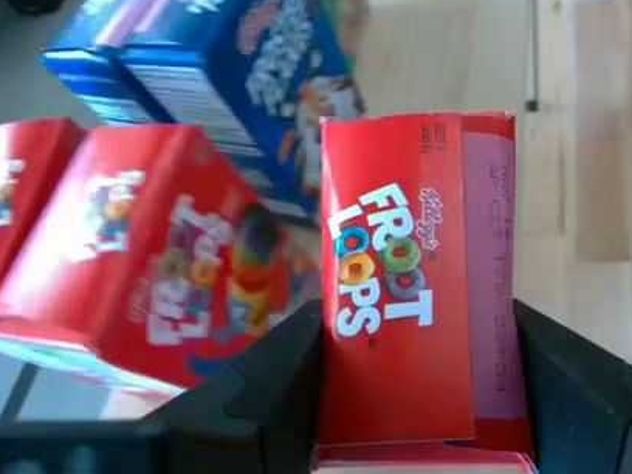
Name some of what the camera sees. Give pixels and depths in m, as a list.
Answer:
- red cereal box (408, 265): 0.089 m

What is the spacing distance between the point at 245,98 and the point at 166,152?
0.185ft

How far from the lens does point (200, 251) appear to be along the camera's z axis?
16.0cm

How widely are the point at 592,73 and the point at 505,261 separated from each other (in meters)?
0.429

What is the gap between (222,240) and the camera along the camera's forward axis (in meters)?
0.170

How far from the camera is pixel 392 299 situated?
8.8cm

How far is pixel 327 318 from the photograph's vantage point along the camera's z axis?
0.092m

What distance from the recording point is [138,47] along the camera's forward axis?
0.185 metres

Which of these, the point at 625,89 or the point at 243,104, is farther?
the point at 625,89

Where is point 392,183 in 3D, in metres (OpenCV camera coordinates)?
(0.015, -0.010, 0.094)

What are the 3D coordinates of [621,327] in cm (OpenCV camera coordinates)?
(20.8, 6.2, 31.9)

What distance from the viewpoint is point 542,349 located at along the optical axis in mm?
78

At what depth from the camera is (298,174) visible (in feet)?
0.787

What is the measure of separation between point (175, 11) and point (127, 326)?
11.4 centimetres

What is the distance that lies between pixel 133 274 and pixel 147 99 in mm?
96

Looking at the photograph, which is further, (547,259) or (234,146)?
(547,259)

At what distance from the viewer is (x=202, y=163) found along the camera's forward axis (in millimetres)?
161

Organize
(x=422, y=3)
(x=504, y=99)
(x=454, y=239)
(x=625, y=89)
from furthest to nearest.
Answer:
(x=625, y=89) > (x=422, y=3) > (x=504, y=99) > (x=454, y=239)
